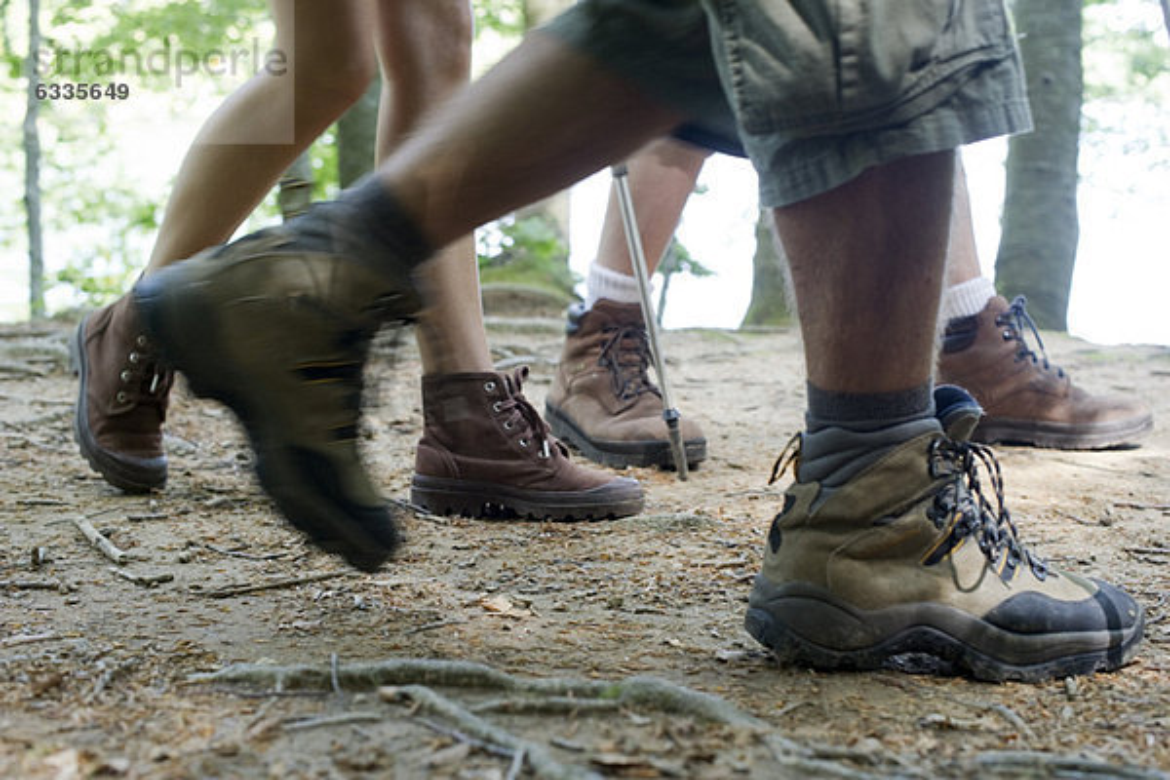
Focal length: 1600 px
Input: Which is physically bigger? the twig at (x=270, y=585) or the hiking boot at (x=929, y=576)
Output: The hiking boot is the larger one.
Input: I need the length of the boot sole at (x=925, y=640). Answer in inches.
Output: About 10.7 inches, I think.
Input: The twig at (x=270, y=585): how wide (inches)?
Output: roughly 0.3 inches
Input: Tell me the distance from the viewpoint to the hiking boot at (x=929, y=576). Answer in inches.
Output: I'd estimate 44.9 inches.
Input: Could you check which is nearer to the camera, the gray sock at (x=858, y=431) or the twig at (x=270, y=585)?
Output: The gray sock is closer to the camera.
